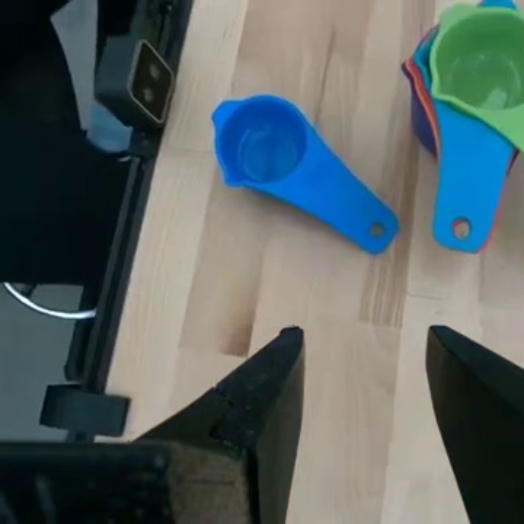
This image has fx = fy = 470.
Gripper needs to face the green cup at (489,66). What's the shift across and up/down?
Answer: right by 3.6 inches, up by 2.7 inches
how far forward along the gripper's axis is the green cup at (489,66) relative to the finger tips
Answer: ~8.3 inches
